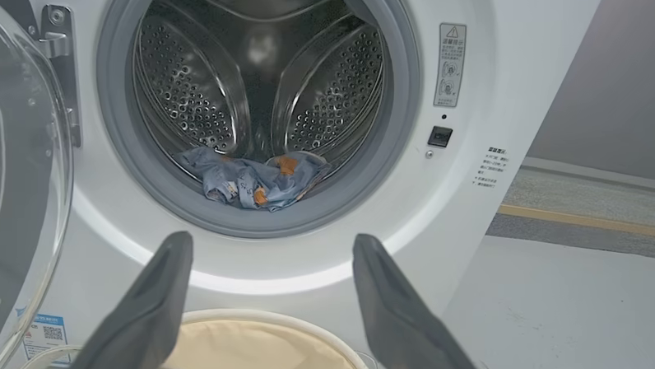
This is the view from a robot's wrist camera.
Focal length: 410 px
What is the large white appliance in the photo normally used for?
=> Washing clothes
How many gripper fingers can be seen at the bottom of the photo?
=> There are two gripper fingers.
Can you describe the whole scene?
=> A white front-loading washing machine stands with its round door open, and a crumpled blue cloth with orange patches lies inside its metal drum. Two dark gripper fingers reach in from the bottom edge, with a round container lined in cream below the opening. A pale floor with a yellowish stripe is visible to the right.
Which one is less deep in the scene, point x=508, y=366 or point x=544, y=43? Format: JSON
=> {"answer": "point x=544, y=43"}
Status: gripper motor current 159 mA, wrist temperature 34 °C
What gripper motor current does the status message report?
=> The gripper motor current is 159 mA.
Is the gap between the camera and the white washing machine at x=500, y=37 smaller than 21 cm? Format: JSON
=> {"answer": false}
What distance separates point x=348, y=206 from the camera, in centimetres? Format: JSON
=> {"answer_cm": 49.7}
